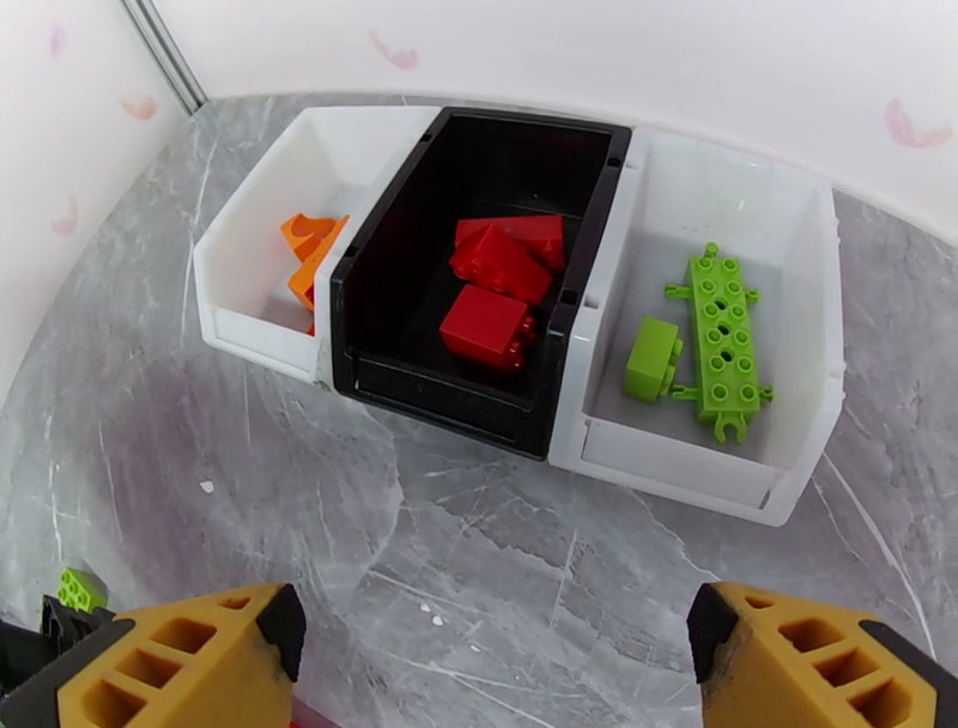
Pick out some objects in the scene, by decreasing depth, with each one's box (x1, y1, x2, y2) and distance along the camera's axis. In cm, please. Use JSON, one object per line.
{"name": "white plastic bin", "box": [194, 107, 438, 386], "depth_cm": 35.9}
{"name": "orange toy block", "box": [281, 213, 336, 262], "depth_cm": 33.2}
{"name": "orange toy block", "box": [287, 216, 348, 311], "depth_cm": 30.0}
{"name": "red toy block", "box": [455, 216, 564, 273], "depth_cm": 28.0}
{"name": "black plastic bin", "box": [331, 108, 631, 459], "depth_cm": 27.7}
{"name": "white plastic bin", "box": [548, 129, 844, 526], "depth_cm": 27.0}
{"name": "red toy block", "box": [439, 285, 534, 372], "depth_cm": 26.0}
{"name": "red toy block", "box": [449, 225, 552, 304], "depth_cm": 25.8}
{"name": "green toy block", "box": [623, 316, 683, 402], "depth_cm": 23.7}
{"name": "green toy block", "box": [665, 243, 774, 444], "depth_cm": 23.2}

